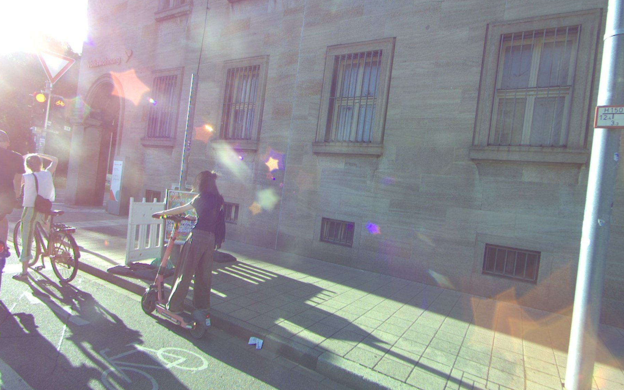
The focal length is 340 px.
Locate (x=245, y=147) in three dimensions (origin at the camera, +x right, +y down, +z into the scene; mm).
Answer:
(-1736, -1209, 8949)

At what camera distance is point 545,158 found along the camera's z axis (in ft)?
18.6

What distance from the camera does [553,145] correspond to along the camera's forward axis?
5.71 metres

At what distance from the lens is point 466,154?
6.36m

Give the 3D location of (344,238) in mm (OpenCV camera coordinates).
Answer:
(744, 939, 7695)

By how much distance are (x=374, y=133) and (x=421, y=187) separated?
148 centimetres

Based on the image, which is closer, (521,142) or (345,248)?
(521,142)

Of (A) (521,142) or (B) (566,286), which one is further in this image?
(A) (521,142)

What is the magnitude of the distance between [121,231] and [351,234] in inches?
238

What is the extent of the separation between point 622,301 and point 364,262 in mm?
4055

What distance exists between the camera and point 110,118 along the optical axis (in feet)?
47.5

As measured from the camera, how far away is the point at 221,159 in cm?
952

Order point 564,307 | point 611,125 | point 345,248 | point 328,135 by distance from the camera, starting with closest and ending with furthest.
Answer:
point 611,125 → point 564,307 → point 345,248 → point 328,135

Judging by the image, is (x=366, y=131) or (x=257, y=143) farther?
(x=257, y=143)

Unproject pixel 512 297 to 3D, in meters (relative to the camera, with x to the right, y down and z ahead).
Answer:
(3.41, 1.67, 5.79)

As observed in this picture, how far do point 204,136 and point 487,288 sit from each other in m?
8.06

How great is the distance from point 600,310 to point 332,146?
17.8 ft

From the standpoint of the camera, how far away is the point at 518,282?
583 cm

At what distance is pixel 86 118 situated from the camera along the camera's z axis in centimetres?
1345

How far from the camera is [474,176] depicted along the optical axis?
20.5ft

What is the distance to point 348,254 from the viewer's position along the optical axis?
7.35 m

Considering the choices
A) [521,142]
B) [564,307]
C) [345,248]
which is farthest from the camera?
[345,248]

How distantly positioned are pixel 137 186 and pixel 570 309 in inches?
465
